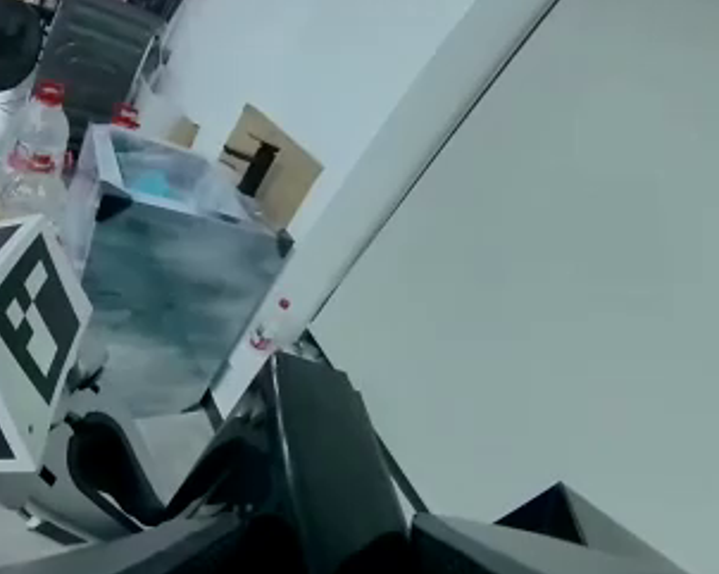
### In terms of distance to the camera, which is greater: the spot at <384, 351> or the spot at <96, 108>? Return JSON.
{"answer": "spot at <96, 108>"}

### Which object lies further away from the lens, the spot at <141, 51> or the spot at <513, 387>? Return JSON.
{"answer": "spot at <141, 51>"}

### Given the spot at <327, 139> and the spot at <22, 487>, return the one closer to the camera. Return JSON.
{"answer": "spot at <22, 487>"}

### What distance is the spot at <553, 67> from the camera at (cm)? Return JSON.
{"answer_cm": 85.5}

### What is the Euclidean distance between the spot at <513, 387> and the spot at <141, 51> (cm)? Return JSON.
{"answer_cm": 220.4}

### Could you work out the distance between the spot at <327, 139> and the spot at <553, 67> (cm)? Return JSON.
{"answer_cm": 64.5}

